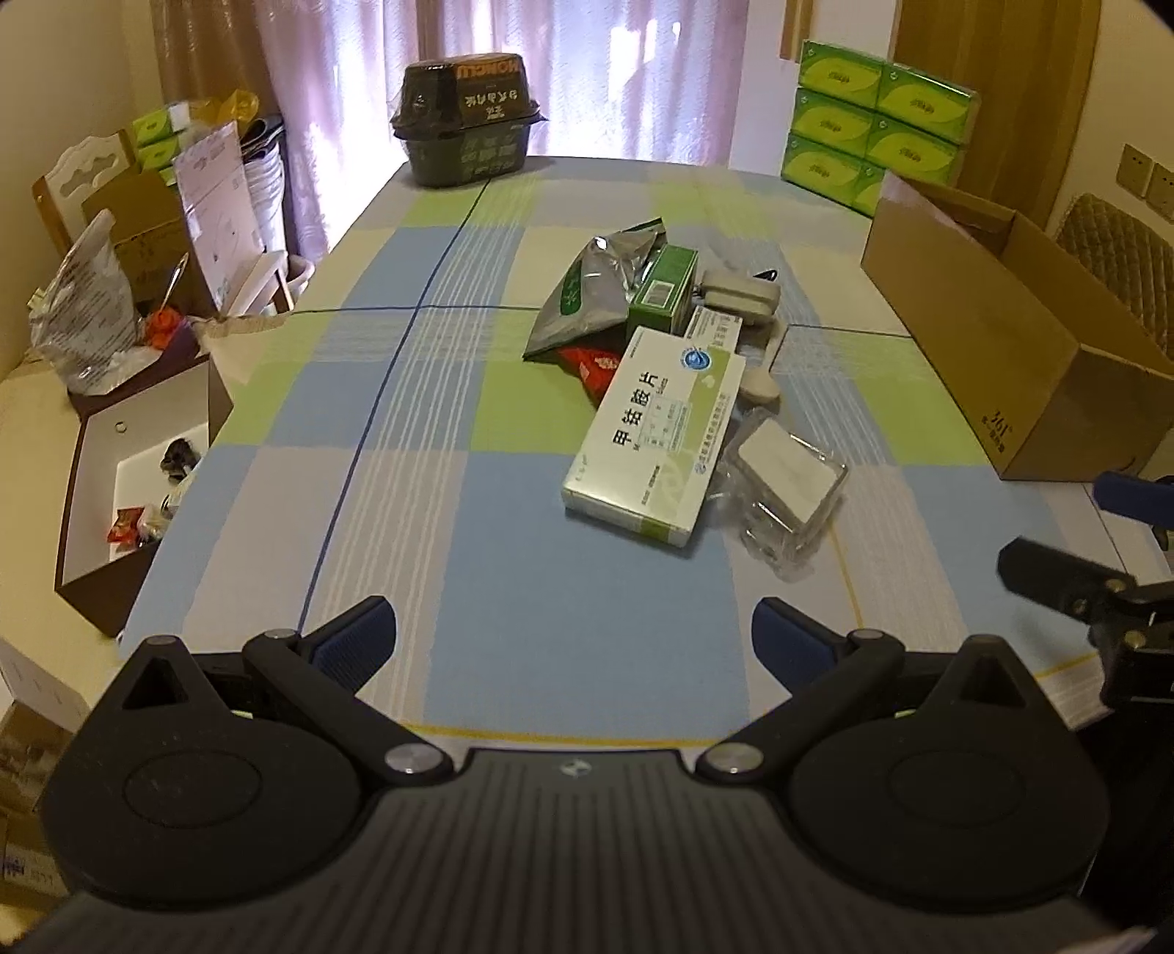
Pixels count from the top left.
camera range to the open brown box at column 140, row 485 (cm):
62.3
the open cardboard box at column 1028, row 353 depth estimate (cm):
28.9
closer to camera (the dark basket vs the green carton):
green carton
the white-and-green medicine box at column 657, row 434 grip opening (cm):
7.1
